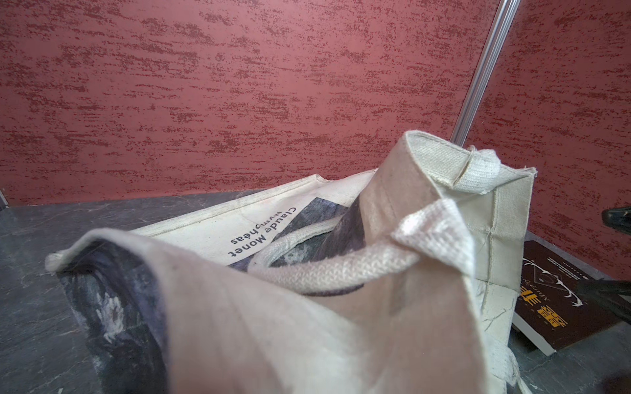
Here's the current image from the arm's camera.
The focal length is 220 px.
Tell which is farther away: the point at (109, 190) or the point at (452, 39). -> The point at (452, 39)
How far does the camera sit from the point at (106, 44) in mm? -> 391 mm
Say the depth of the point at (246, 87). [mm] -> 494 mm
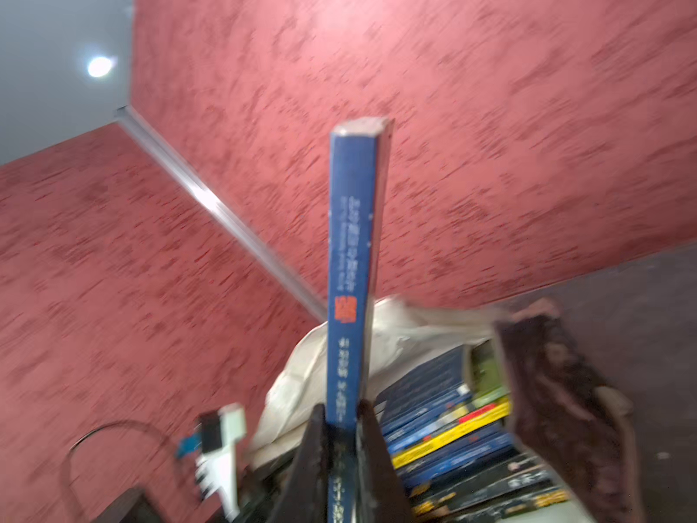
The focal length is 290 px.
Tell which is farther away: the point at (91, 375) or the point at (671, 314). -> The point at (91, 375)
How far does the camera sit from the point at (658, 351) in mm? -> 384 mm
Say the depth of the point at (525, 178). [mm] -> 492 mm
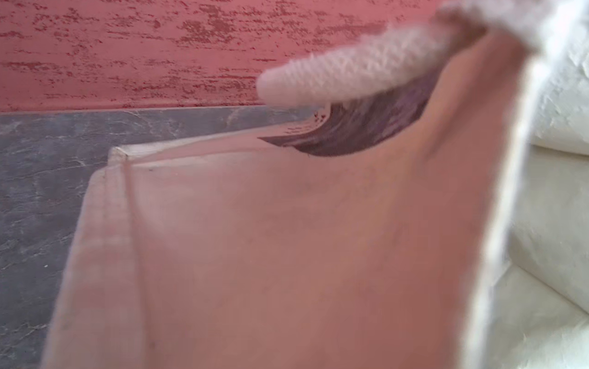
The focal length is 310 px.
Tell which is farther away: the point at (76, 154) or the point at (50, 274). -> The point at (76, 154)
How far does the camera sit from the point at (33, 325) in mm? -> 293 mm
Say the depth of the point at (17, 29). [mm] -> 381 mm
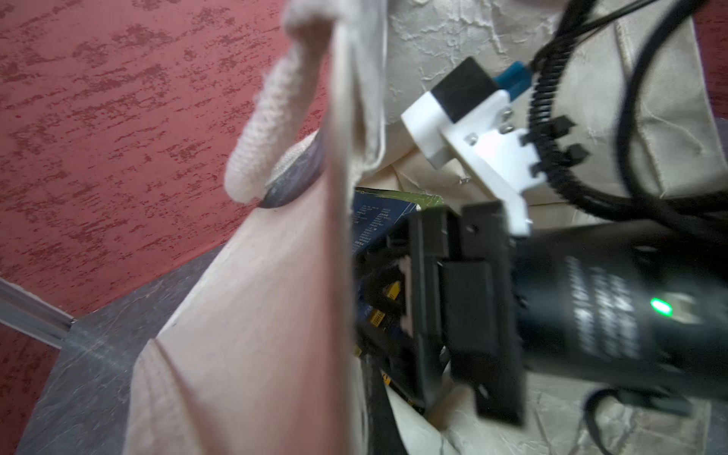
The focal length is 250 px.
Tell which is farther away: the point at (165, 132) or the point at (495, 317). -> The point at (165, 132)
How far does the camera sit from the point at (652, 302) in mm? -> 77 mm
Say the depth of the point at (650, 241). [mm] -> 85 mm
